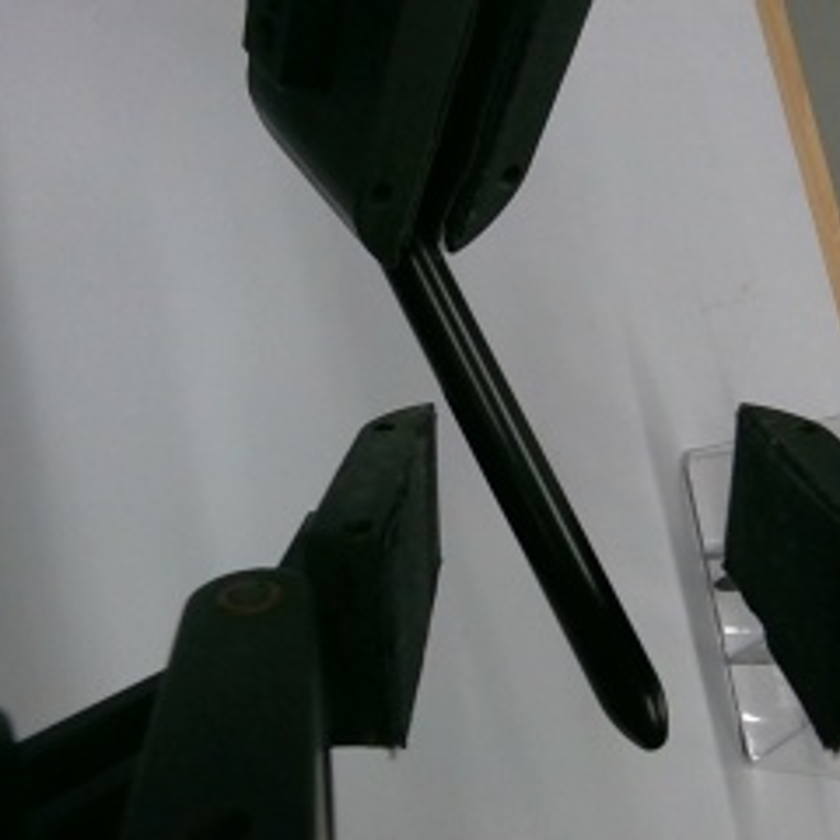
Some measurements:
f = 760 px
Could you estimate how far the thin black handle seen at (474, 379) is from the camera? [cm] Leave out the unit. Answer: 9
